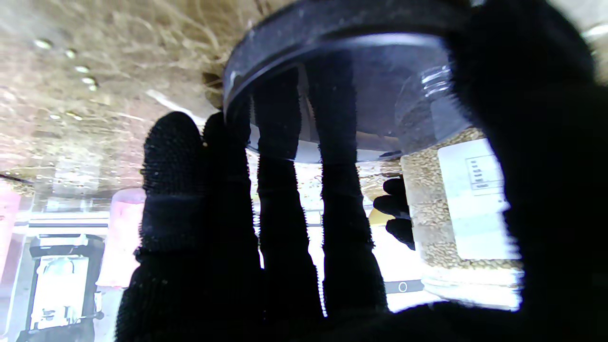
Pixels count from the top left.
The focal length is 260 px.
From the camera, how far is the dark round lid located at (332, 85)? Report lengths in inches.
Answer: 3.3 inches
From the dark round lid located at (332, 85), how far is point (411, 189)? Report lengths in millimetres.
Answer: 103 millimetres
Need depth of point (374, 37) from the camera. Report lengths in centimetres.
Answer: 6.5 centimetres
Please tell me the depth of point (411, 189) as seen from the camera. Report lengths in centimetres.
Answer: 15.8 centimetres
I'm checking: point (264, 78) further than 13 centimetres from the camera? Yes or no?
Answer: no
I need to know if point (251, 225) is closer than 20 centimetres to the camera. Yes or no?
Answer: yes
